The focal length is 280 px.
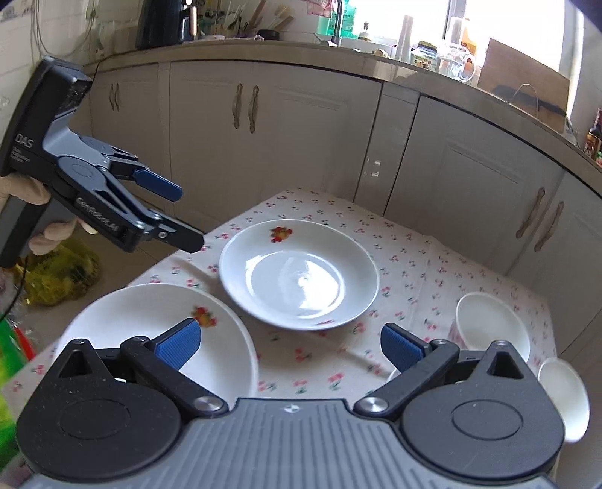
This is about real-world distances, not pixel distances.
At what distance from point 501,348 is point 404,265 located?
338mm

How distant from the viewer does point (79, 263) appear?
885mm

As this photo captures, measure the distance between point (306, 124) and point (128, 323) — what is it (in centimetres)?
63.8

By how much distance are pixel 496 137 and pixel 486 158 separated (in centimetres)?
5.7

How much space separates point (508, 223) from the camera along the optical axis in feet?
1.721

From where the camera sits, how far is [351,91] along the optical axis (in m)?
0.574

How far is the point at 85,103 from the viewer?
3.671 feet

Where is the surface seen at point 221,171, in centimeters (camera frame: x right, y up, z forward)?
(-24.4, 29.7, 92.2)

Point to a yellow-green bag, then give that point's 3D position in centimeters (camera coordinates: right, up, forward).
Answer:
(57, 275), at (-92.2, -7.0, 81.6)

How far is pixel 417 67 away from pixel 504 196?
1.148ft

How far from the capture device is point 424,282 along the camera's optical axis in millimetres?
371

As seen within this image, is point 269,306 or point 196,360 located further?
point 269,306

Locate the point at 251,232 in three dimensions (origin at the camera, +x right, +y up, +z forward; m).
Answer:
(-0.051, 0.033, 0.363)

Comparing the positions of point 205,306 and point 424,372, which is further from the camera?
point 205,306

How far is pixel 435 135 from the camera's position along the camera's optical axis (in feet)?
1.735

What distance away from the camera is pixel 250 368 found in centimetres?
20.1

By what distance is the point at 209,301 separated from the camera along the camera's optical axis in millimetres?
253

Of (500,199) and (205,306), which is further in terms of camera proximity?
(500,199)
